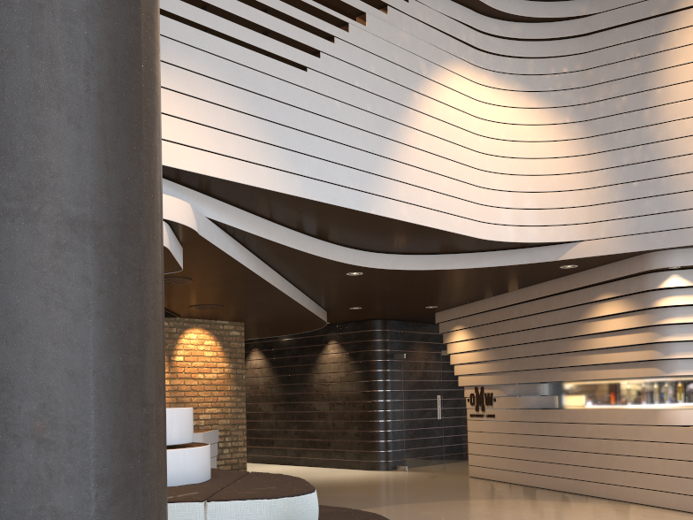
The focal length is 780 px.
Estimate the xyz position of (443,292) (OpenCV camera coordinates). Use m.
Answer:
(1.31, 0.45, 10.75)

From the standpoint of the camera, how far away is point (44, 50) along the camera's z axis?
880mm

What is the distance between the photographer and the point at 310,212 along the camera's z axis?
6.82 meters

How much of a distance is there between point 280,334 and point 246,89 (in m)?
8.95

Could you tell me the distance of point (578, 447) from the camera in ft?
32.3

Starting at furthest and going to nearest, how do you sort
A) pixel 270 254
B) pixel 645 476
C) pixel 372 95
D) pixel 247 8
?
pixel 645 476 > pixel 270 254 > pixel 372 95 > pixel 247 8

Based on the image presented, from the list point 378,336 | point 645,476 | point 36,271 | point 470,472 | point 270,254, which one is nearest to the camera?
point 36,271

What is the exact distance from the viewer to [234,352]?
12.0 m

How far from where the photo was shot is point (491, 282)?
10.00 meters

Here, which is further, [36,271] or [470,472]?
[470,472]

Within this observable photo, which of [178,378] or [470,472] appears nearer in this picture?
[178,378]

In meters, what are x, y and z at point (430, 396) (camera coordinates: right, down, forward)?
(1.44, 2.35, 13.34)

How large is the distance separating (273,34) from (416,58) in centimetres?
180

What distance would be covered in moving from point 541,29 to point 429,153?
221cm

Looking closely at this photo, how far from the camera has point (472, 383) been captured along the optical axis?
1221cm

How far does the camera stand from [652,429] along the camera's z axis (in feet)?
28.7

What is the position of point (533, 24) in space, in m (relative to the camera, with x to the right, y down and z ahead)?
(1.96, -2.45, 8.82)

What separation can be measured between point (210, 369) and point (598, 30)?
6.76 metres

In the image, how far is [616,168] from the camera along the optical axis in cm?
839

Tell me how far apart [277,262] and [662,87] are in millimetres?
4212

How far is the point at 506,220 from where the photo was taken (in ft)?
27.6

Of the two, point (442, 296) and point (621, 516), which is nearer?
point (621, 516)

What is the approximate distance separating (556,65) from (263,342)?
8.87 m
